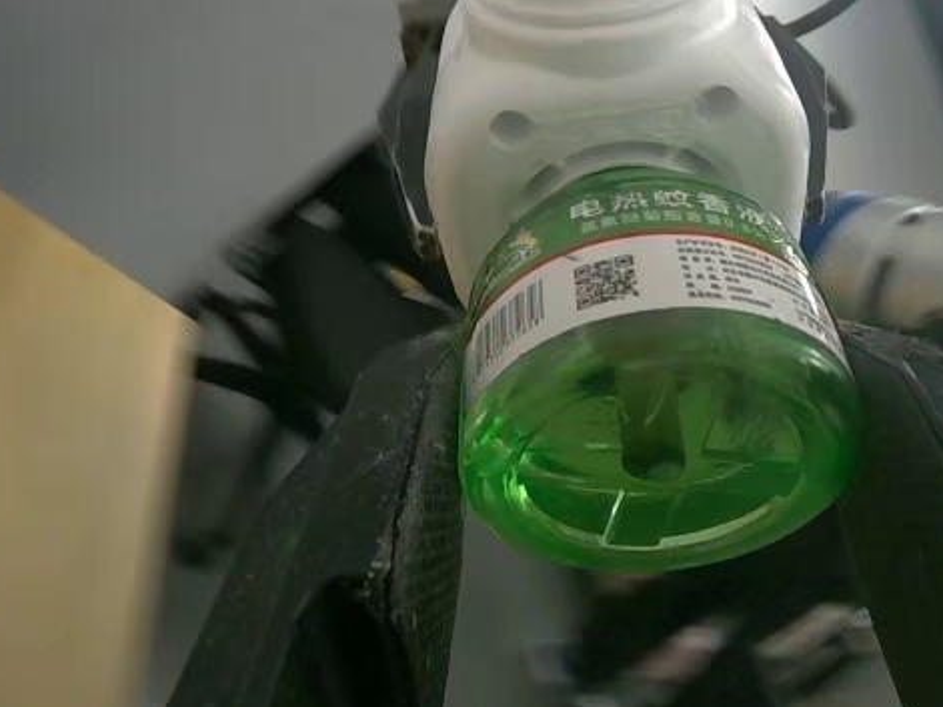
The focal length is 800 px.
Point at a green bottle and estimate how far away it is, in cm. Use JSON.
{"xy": [659, 395], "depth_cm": 7.7}
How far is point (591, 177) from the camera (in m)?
0.096
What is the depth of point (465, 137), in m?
0.105
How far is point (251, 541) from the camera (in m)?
0.065
